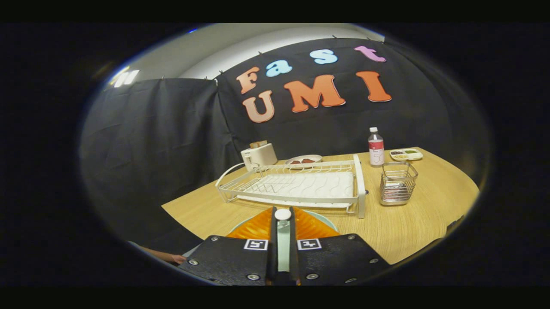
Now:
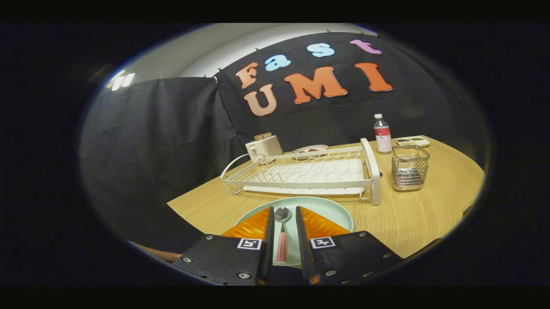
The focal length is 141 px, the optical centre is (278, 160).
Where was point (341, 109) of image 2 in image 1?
[338, 119]
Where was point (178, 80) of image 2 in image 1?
[179, 80]
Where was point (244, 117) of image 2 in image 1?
[241, 122]
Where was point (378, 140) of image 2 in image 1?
[371, 154]
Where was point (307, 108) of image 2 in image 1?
[304, 117]
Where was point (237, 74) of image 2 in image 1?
[238, 78]
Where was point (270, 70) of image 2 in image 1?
[271, 76]
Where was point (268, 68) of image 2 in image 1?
[269, 73]
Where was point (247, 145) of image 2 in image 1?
[243, 152]
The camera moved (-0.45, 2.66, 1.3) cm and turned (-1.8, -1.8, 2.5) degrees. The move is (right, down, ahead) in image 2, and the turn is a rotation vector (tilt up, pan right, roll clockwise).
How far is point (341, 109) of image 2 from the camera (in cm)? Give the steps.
Same point in image 1: (338, 119)
Lens distortion: too large to triangulate
Depth by eye ≈ 70.7 cm
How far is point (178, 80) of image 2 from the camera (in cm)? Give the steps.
Same point in image 1: (179, 80)
Lens distortion: too large to triangulate
Depth by eye ≈ 79.8 cm
